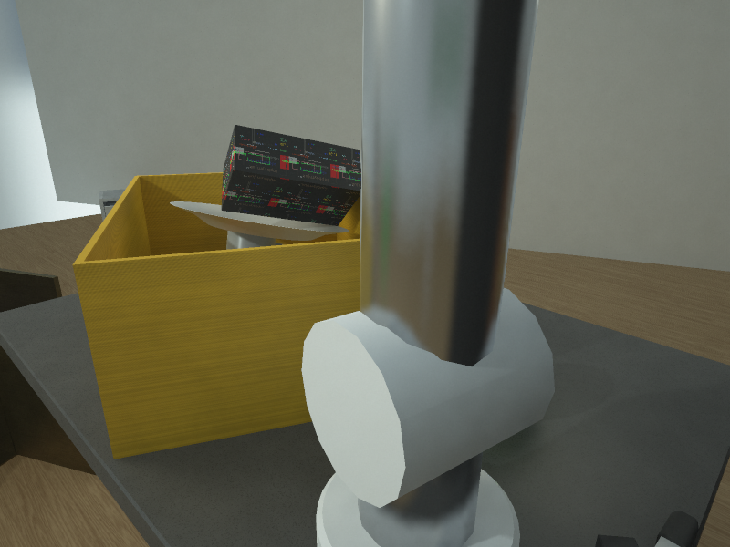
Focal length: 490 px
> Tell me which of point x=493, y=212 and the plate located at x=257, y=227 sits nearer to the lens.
point x=493, y=212
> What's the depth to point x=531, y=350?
about 264 millimetres
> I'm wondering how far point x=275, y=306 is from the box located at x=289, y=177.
about 231 millimetres
